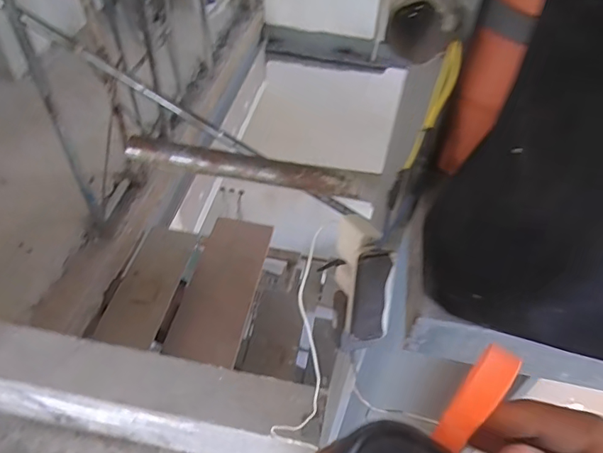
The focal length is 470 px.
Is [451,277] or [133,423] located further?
[133,423]

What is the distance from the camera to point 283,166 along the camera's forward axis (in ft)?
2.66

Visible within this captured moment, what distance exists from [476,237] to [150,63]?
241.5 cm

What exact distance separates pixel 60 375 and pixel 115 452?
278 mm

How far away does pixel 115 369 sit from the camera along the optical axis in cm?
124.7

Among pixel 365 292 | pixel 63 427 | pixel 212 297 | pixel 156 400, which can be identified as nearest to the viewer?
pixel 365 292

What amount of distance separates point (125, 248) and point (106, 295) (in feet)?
0.72

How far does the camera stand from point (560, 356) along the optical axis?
0.36 metres

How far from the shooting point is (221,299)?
214.6 centimetres

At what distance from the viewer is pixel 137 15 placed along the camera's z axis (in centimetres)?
234.0

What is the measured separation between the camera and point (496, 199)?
283 millimetres

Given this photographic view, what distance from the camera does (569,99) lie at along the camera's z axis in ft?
0.75

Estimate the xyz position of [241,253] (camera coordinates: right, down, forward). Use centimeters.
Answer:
(-28.6, 12.7, 222.1)

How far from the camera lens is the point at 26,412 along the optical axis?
1.40 metres

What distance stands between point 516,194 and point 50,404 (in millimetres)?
1510

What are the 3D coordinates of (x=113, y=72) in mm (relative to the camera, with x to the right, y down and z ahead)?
(-773, -633, 1922)

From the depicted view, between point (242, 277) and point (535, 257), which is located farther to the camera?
point (242, 277)

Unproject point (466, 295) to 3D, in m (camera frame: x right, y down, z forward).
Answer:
(0.116, 0.048, 0.327)

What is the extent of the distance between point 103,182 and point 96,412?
40.75 inches

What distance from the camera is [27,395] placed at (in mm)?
1367

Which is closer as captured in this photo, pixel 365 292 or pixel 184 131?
pixel 365 292

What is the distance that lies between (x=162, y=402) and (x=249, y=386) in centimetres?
24.3

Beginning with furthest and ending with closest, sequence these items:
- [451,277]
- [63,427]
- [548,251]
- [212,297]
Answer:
[212,297] > [63,427] > [451,277] > [548,251]
